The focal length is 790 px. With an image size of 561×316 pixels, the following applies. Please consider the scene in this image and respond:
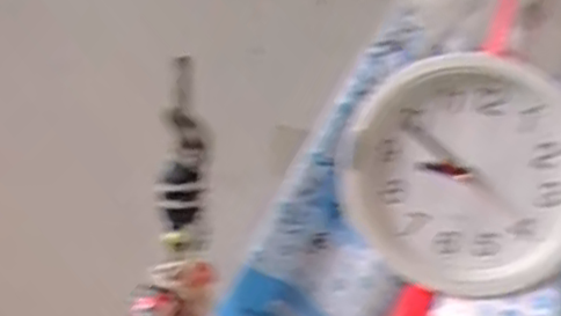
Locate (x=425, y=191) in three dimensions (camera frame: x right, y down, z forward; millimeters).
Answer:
(96, 22, 521)

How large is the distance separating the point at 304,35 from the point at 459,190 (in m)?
0.219

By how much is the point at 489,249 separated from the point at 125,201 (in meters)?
0.496

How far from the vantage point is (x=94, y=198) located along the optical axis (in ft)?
2.770

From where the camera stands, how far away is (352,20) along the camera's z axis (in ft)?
2.293

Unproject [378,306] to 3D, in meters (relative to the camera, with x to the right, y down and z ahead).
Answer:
(0.068, 0.103, 0.548)

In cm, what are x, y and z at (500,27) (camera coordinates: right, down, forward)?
(14.3, -8.5, 51.5)

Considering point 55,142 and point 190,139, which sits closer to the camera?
point 190,139

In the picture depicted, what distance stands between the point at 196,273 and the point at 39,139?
251 mm

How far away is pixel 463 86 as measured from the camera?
1.663 feet

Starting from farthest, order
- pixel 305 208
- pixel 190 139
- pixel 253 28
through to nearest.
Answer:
pixel 253 28 → pixel 305 208 → pixel 190 139

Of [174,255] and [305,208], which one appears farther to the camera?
[305,208]

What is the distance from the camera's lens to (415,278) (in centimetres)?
54.0

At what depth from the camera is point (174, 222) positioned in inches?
19.90

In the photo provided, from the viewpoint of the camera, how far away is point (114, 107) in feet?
2.579

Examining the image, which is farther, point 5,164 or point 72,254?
point 72,254

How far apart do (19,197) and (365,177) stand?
1.171 ft

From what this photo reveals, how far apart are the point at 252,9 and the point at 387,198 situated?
194 mm

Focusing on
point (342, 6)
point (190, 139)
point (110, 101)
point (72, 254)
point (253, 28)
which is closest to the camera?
point (190, 139)

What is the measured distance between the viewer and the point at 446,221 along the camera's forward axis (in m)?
0.521

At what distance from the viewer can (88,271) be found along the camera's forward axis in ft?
3.000

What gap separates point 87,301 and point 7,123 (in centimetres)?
39.1

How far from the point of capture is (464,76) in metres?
0.507
